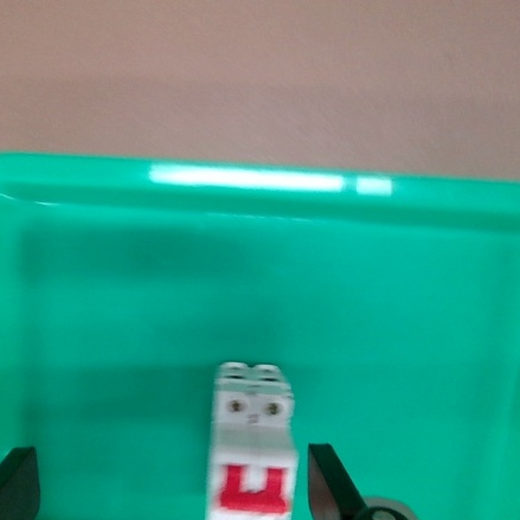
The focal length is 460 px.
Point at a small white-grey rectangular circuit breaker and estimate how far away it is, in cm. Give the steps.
Pixel: (250, 453)
Endpoints: (210, 448), (296, 455)
Span in the image = √((296 − 210)² + (455 − 448)²) = 86 px
Physical span ≈ 3.8 cm
Depth = focal length × physical span ÷ span in the image = 460 × 3.8 ÷ 86 = 20.3 cm
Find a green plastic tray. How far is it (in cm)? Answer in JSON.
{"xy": [0, 357], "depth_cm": 25.5}
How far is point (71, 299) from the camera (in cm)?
25.7
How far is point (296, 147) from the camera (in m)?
0.238
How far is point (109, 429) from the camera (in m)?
0.271
